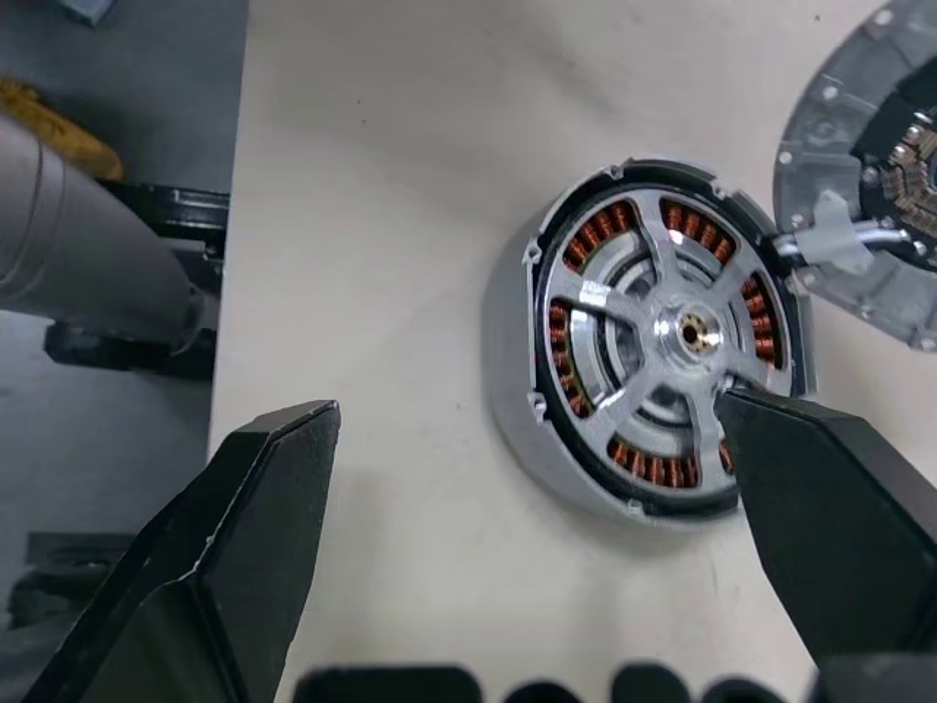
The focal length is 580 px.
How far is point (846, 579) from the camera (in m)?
0.07
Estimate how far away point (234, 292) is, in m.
0.14
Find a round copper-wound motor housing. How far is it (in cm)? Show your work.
Location: (639, 300)
Edge pixels: (557, 491), (727, 194)
Apparent size = √((727 - 557)² + (491 - 194)²) = 342 px
True size ≈ 9.9 cm
Distance = focal length × true size / apparent size = 580 × 9.9 / 342 = 16.8 cm
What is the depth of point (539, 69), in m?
0.19
